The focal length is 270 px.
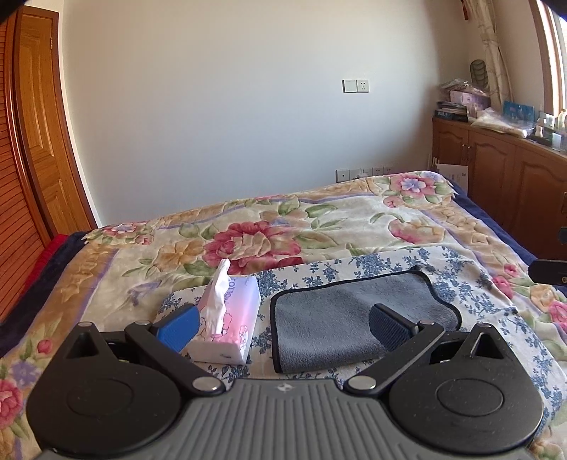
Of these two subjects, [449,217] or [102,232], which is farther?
[102,232]

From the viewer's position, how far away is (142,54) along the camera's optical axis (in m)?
1.096

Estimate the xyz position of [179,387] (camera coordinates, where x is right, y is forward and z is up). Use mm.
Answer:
(-29, 60, -39)

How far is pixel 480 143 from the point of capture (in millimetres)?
1100

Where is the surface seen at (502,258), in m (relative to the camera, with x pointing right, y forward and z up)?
(0.545, 0.500, -0.033)

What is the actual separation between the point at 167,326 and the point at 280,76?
157.9 cm

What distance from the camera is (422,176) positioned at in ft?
3.007

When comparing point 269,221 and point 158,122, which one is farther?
point 158,122

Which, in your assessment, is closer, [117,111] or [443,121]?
[117,111]

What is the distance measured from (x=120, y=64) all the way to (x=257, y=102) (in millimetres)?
945

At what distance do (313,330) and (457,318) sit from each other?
0.225 m

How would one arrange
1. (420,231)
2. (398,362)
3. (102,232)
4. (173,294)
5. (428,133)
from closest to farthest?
(398,362) < (173,294) < (420,231) < (102,232) < (428,133)

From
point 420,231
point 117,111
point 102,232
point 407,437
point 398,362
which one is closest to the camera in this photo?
point 407,437

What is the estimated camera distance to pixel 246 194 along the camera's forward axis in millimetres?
1663

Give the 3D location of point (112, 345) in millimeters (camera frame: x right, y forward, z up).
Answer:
(-67, 81, -39)

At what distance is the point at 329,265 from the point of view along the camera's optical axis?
1.782ft

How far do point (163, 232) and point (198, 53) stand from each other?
112.9cm

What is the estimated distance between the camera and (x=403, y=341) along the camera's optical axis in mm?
100

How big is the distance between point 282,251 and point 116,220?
62.19 inches

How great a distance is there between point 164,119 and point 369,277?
1.483 m

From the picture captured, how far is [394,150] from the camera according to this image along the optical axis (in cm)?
159.9

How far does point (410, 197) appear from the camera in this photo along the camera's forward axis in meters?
0.832

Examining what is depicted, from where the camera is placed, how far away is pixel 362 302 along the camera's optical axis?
42.6 cm
